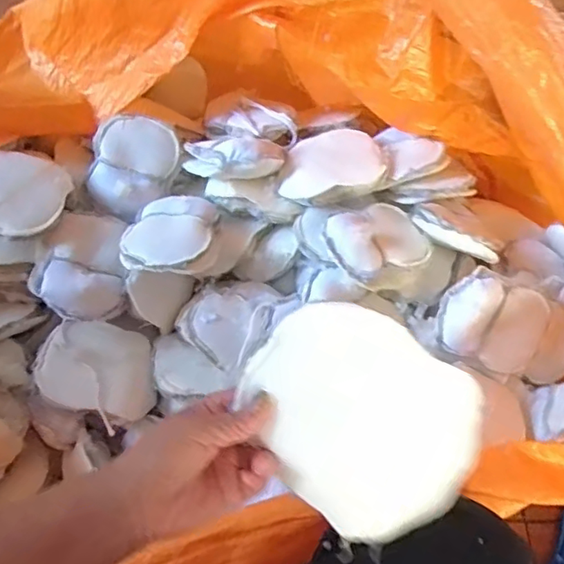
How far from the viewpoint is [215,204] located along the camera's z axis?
90.8cm

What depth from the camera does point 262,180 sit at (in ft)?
3.070

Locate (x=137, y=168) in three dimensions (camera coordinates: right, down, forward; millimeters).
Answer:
(-238, -185, 908)

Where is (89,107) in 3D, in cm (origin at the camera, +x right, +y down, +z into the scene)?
(-35.2, -31.9, 101.2)

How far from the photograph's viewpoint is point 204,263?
0.831 m

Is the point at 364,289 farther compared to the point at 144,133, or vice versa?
the point at 144,133

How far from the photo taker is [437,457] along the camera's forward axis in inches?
15.64

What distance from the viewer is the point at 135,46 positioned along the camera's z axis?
939 mm

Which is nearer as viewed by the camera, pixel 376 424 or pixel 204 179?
pixel 376 424

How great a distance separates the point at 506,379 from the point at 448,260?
209mm

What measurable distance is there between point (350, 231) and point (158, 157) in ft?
1.156

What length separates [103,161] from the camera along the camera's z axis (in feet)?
3.023

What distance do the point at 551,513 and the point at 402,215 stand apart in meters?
0.515

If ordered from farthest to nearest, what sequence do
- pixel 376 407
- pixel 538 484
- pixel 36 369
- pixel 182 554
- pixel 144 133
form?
pixel 144 133, pixel 36 369, pixel 538 484, pixel 182 554, pixel 376 407

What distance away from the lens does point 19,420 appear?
2.553 ft

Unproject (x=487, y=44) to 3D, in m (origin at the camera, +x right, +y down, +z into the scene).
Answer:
(0.230, -0.265, 0.618)

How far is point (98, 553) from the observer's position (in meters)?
0.361

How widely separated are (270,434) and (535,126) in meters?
0.490

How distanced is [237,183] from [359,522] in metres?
0.656

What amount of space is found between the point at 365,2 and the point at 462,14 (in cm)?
23.2

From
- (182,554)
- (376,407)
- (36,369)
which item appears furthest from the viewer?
(36,369)

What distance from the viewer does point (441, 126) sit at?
938mm

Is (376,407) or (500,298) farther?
(500,298)
